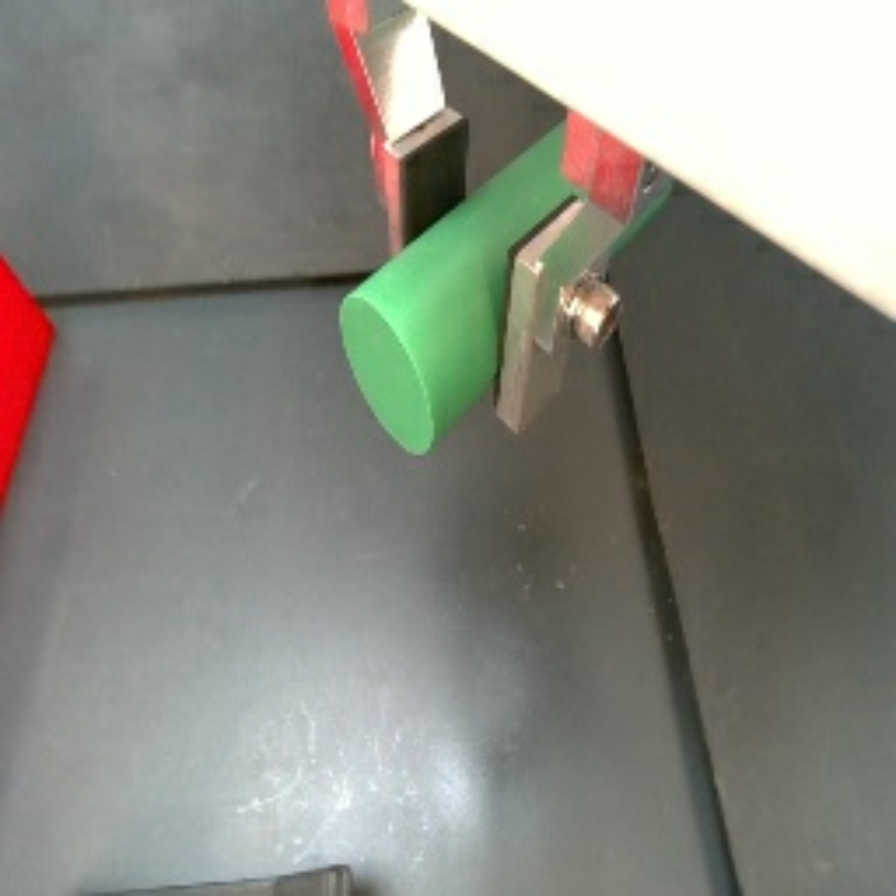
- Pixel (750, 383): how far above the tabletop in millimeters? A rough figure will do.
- Roughly 42 millimeters
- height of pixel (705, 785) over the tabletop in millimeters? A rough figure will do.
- Roughly 0 millimeters
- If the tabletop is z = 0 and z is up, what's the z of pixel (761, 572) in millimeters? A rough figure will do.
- Roughly 32 millimeters
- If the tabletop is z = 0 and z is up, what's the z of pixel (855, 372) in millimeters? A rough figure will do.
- Roughly 63 millimeters
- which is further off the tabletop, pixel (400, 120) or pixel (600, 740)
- Pixel (400, 120)
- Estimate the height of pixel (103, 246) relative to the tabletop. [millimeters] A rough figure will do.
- Roughly 20 millimeters
